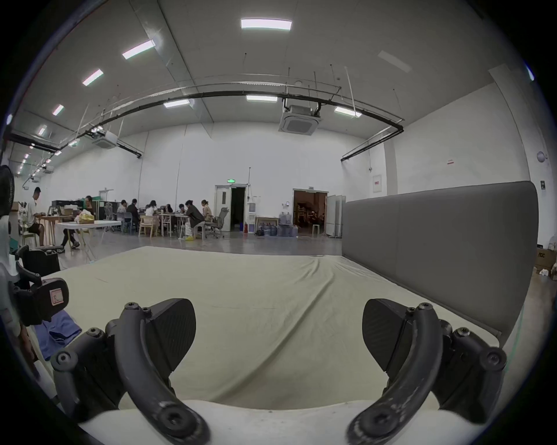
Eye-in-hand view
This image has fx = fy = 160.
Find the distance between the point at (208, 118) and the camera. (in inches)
~229.3 inches
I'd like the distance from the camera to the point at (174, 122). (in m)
~6.053 metres
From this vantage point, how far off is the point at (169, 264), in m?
~0.936 metres
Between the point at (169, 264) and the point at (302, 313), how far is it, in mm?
~916 millimetres
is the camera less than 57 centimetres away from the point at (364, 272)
No
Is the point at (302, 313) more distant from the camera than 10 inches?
Yes
